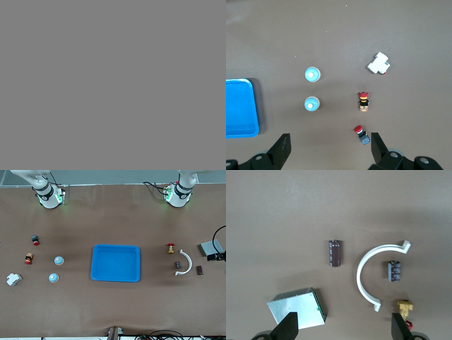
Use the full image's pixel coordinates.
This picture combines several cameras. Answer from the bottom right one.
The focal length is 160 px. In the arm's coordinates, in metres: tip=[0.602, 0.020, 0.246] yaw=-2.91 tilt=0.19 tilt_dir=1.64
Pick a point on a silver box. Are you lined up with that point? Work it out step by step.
Silver box: pixel (298, 308)
Spot straight below the gripper: (353, 258)
Error right in the image ≈ -0.147 m
Error up in the image ≈ -0.125 m
Image right, in the arm's axes = (cos(yaw), sin(yaw)) = (cos(-2.91), sin(-2.91)) = (-0.973, -0.230)
Image up, in the arm's axes = (-sin(yaw), cos(yaw)) = (0.230, -0.973)
Move = error right × image right + error up × image up = -0.147 × (-0.973, -0.230) + (-0.125) × (0.230, -0.973) = (0.114, 0.155) m
New position = tip + move = (0.602, 0.020) + (0.114, 0.155) = (0.716, 0.175) m
Distance to move = √(0.114² + 0.155²) = 0.192 m
Lined up (within 0.02 m)? 0.192 ≥ 0.02, so no
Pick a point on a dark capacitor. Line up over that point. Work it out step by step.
Dark capacitor: pixel (395, 271)
Spot straight below the gripper: (353, 258)
Error right in the image ≈ 0.101 m
Error up in the image ≈ -0.026 m
Image right, in the arm's axes = (cos(yaw), sin(yaw)) = (cos(-2.91), sin(-2.91)) = (-0.973, -0.230)
Image up, in the arm's axes = (-sin(yaw), cos(yaw)) = (0.230, -0.973)
Move = error right × image right + error up × image up = 0.101 × (-0.973, -0.230) + (-0.026) × (0.230, -0.973) = (-0.104, 0.002) m
New position = tip + move = (0.602, 0.020) + (-0.104, 0.002) = (0.498, 0.022) m
Distance to move = √((-0.104)² + 0.002²) = 0.104 m
Already lined up (within 0.02 m)? 0.104 ≥ 0.02, so no
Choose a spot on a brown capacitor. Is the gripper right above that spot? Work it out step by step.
Brown capacitor: pixel (335, 253)
Spot straight below the gripper: (353, 258)
Error right in the image ≈ -0.042 m
Error up in the image ≈ 0.019 m
Image right, in the arm's axes = (cos(yaw), sin(yaw)) = (cos(-2.91), sin(-2.91)) = (-0.973, -0.230)
Image up, in the arm's axes = (-sin(yaw), cos(yaw)) = (0.230, -0.973)
Move = error right × image right + error up × image up = -0.042 × (-0.973, -0.230) + 0.019 × (0.230, -0.973) = (0.045, -0.009) m
New position = tip + move = (0.602, 0.020) + (0.045, -0.009) = (0.647, 0.011) m
Distance to move = √(0.045² + (-0.009)²) = 0.046 m
Lined up (within 0.02 m)? 0.046 ≥ 0.02, so no
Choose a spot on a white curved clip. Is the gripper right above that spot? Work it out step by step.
White curved clip: pixel (359, 278)
Spot straight below the gripper: (353, 258)
Error right in the image ≈ 0.013 m
Error up in the image ≈ -0.048 m
Image right, in the arm's axes = (cos(yaw), sin(yaw)) = (cos(-2.91), sin(-2.91)) = (-0.973, -0.230)
Image up, in the arm's axes = (-sin(yaw), cos(yaw)) = (0.230, -0.973)
Move = error right × image right + error up × image up = 0.013 × (-0.973, -0.230) + (-0.048) × (0.230, -0.973) = (-0.024, 0.044) m
New position = tip + move = (0.602, 0.020) + (-0.024, 0.044) = (0.578, 0.064) m
Distance to move = √((-0.024)² + 0.044²) = 0.050 m
Lined up (within 0.02 m)? 0.050 ≥ 0.02, so no
